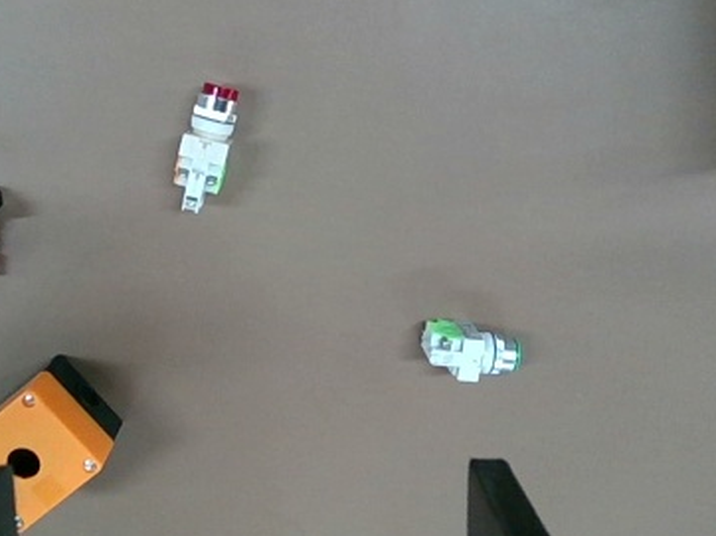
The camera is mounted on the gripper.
**gripper has to go left to reach the orange box @ 54,430? (Y/N)**
Y

**Where along the depth axis is the orange box @ 54,430, counting from the camera?**
0.487 m

